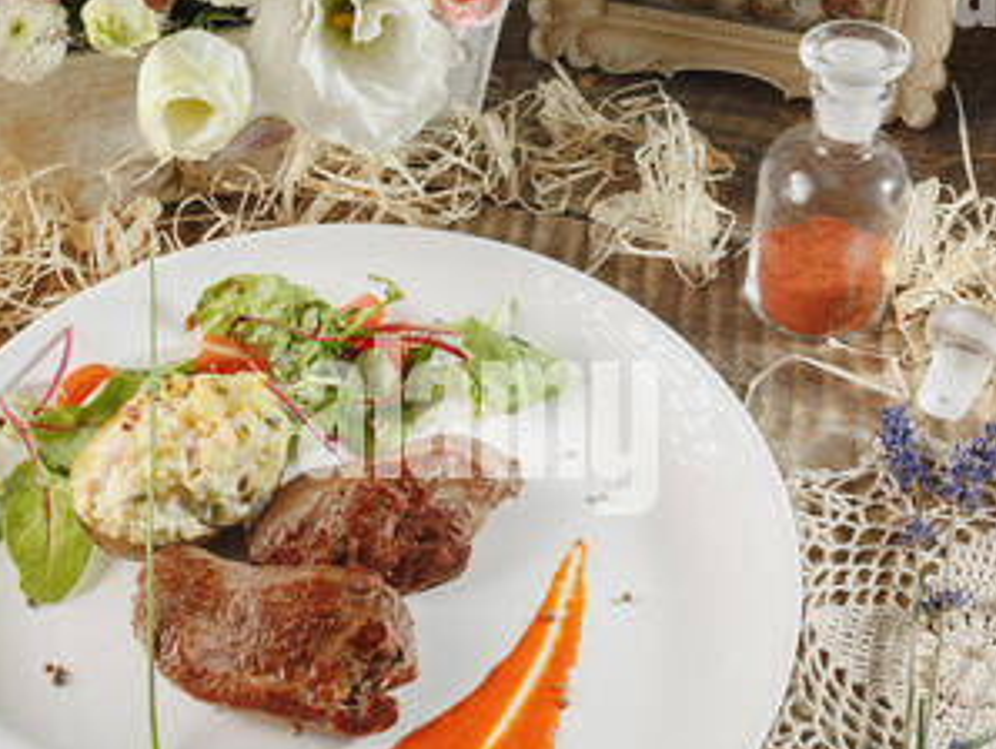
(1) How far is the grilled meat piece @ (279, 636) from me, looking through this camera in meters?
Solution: 0.667 m
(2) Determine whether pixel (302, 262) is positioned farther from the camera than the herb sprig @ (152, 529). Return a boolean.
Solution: True
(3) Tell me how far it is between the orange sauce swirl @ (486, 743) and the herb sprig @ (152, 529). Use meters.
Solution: 0.114 m
